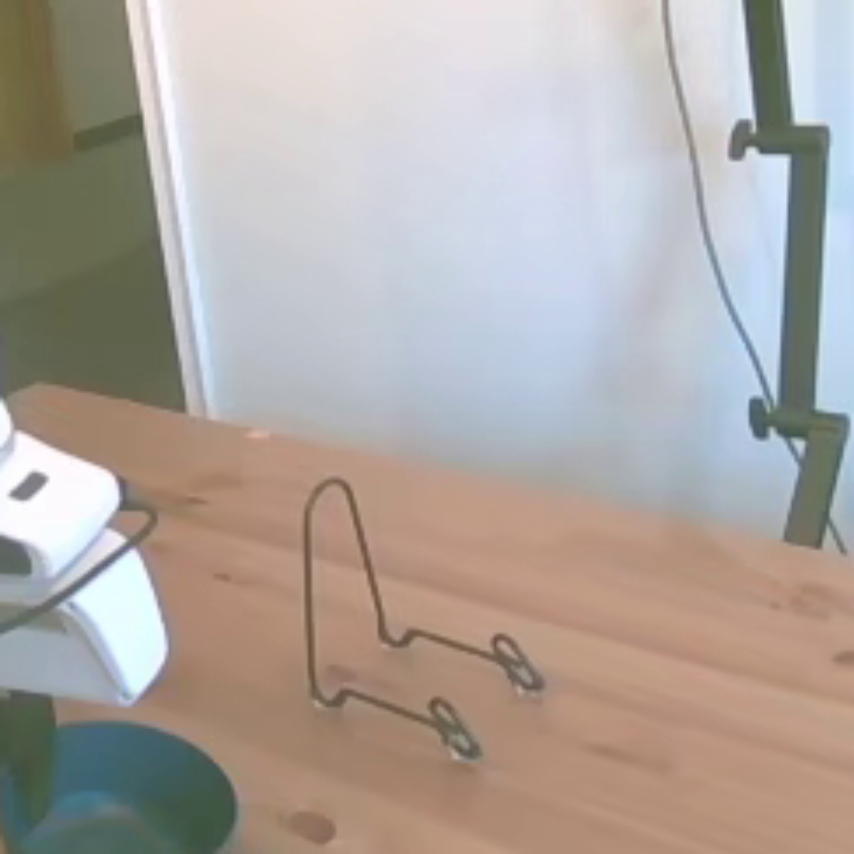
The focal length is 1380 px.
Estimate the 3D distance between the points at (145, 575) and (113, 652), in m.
0.040
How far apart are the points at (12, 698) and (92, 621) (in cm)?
9.9
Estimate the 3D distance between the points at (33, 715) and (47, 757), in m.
0.036
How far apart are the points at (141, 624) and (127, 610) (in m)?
0.013
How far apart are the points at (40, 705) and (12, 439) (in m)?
0.151
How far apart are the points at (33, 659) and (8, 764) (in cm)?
9.0
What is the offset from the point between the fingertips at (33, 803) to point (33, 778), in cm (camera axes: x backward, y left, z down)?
2.4, -0.4, -2.2
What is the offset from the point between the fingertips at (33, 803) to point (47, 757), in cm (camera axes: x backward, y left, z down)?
1.3, -0.9, -2.9
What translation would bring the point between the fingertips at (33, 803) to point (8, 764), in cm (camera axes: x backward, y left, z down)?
2.2, 0.9, -2.9
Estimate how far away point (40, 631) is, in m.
0.645
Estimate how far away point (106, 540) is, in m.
0.643
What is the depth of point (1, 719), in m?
0.695
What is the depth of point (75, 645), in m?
0.638
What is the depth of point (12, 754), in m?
0.702
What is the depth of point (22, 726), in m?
0.690
